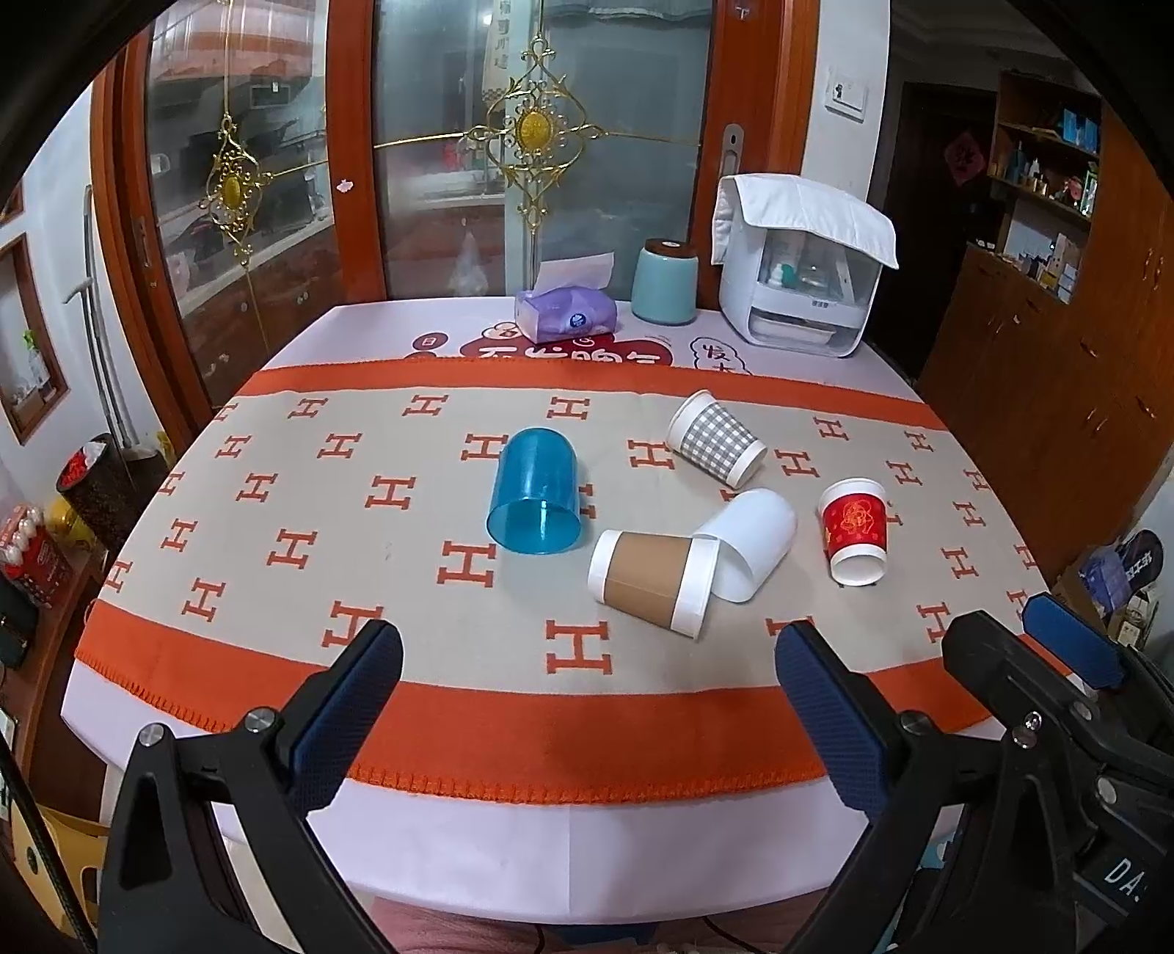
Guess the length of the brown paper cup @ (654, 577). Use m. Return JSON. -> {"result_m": 0.084}
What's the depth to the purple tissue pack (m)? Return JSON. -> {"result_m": 0.630}
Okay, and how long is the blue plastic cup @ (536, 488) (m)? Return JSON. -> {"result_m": 0.109}
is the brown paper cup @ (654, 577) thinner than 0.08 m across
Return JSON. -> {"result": true}
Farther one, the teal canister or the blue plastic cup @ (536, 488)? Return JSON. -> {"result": "teal canister"}
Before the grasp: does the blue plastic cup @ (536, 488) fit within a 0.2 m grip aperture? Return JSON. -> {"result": true}
